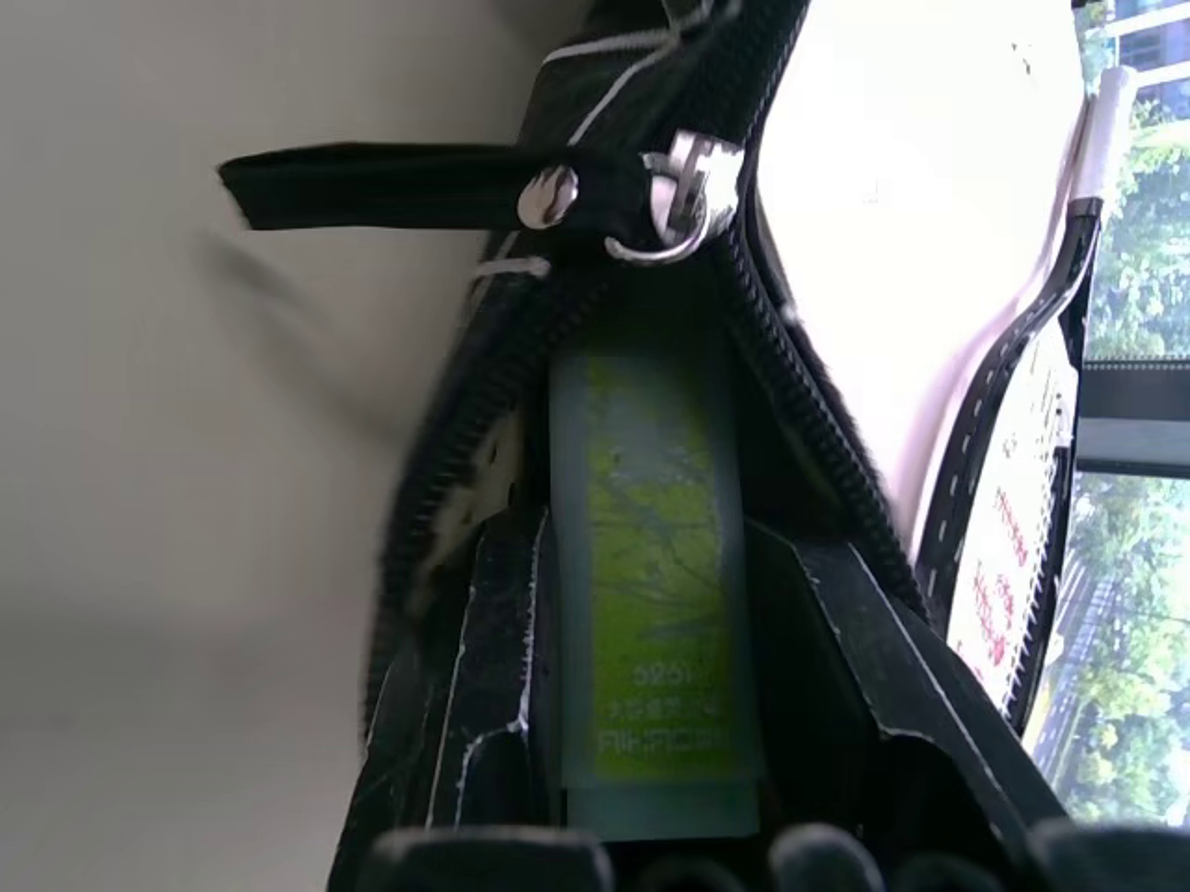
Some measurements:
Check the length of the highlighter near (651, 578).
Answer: 5.4 cm.
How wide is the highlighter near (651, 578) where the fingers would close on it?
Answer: 1.9 cm.
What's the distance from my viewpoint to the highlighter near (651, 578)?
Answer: 7.7 cm.
